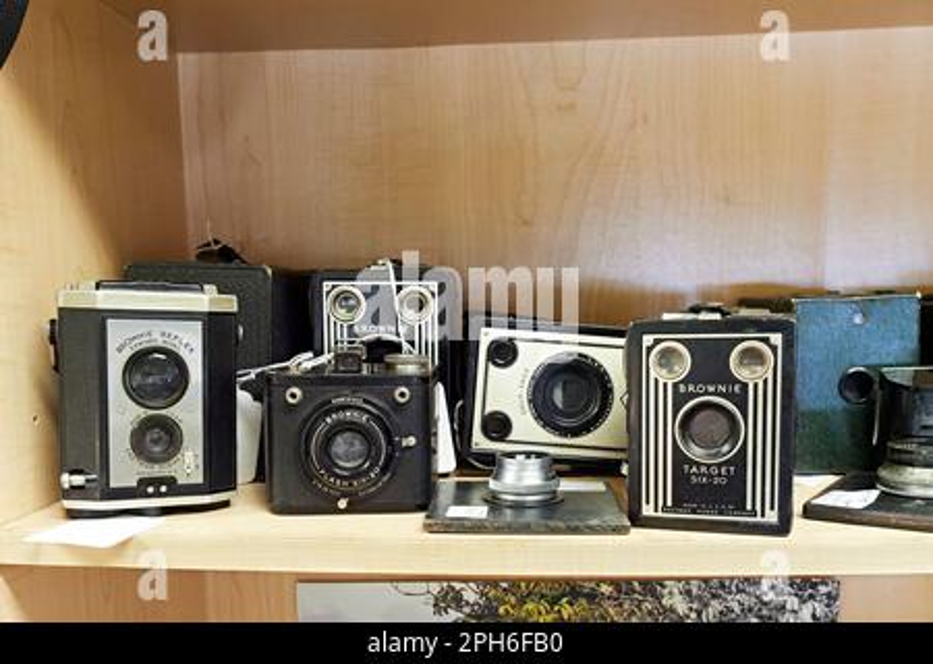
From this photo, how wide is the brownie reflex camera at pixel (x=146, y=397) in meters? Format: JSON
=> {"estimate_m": 0.093}
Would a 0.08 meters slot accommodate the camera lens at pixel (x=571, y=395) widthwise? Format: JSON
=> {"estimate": true}
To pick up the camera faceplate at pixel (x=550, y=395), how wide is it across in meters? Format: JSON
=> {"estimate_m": 0.072}
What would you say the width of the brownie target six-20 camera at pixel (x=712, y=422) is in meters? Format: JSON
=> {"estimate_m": 0.084}
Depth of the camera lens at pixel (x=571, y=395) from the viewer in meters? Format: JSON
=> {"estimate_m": 0.743}
